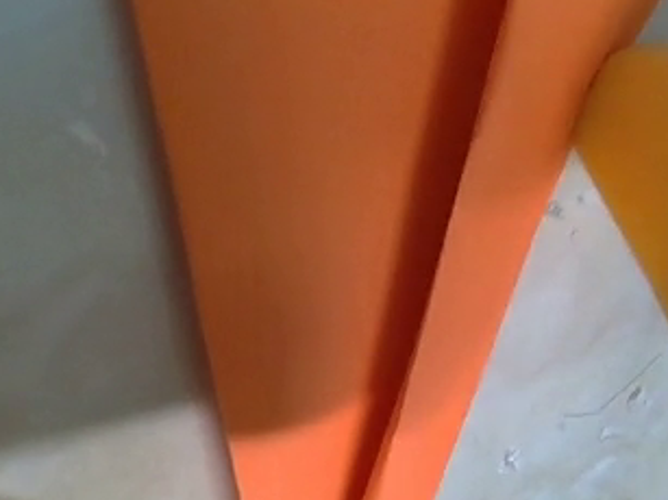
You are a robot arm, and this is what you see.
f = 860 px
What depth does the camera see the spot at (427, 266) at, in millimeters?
113 mm

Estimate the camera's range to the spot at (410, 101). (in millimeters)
100 mm

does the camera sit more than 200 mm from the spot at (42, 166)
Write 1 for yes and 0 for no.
0

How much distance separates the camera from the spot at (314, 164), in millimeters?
93 mm

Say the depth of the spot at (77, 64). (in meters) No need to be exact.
0.07 m

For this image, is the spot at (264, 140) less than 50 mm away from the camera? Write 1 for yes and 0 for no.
0

